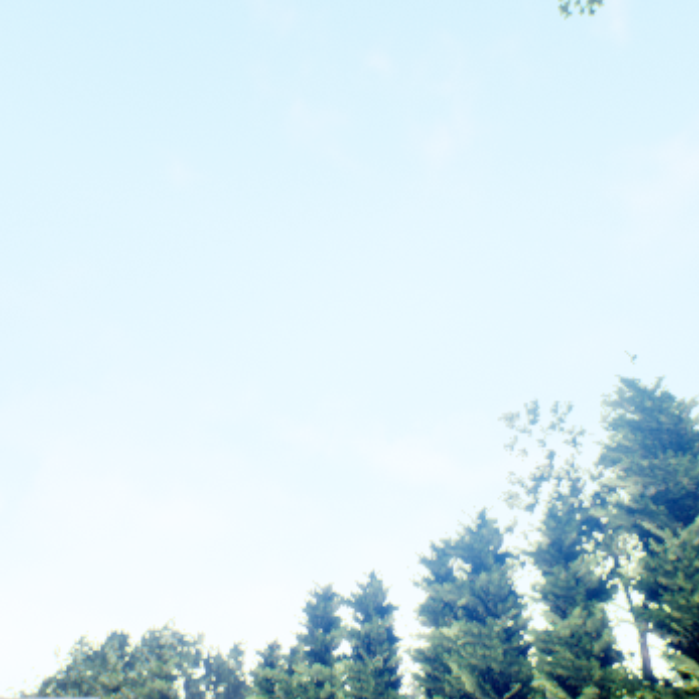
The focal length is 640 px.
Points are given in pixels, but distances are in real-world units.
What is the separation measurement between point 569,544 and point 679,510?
5.41 metres

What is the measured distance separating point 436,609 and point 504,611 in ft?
17.7

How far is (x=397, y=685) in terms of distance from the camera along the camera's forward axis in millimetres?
36108

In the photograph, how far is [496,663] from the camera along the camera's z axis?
84.3 ft

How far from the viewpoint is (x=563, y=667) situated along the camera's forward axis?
864 inches

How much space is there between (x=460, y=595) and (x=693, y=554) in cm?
1199

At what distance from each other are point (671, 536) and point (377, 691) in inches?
815

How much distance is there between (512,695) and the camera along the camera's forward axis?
85.1ft

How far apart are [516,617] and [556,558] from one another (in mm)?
4652

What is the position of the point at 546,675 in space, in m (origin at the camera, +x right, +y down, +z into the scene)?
(7.15, 11.70, 23.32)

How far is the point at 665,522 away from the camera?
2001 cm

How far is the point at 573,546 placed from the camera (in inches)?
975

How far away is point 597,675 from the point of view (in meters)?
21.5

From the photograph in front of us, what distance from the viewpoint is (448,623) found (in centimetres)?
3113

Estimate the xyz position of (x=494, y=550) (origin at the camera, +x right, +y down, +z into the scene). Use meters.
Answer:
(6.68, 9.14, 29.52)

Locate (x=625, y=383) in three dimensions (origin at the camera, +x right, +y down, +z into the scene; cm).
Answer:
(1009, 121, 2335)

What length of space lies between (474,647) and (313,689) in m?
19.7

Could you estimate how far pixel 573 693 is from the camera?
22648 millimetres
